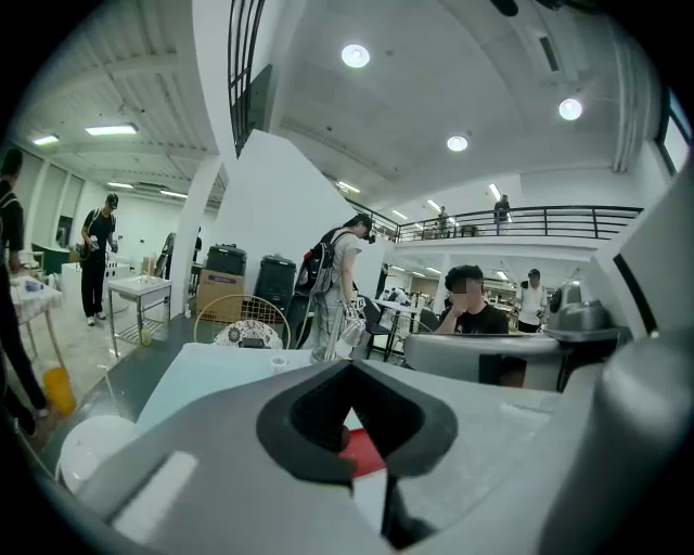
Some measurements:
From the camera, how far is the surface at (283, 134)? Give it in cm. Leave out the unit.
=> 417.0
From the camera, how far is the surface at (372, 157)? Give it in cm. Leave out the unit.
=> 475.7
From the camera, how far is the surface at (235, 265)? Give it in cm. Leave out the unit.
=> 205.3
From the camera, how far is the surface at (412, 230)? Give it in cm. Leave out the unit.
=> 531.2
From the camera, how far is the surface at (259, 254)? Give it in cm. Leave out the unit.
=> 268.2
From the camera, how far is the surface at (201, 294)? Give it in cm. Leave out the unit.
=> 169.8
